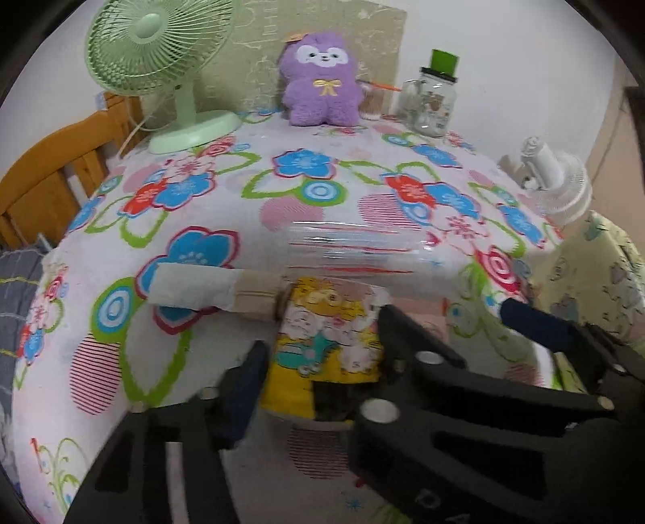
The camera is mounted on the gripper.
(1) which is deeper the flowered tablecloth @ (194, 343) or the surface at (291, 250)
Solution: The surface at (291, 250).
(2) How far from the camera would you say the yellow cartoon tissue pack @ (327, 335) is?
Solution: About 4.5in.
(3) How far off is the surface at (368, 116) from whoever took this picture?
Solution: About 16.3in.
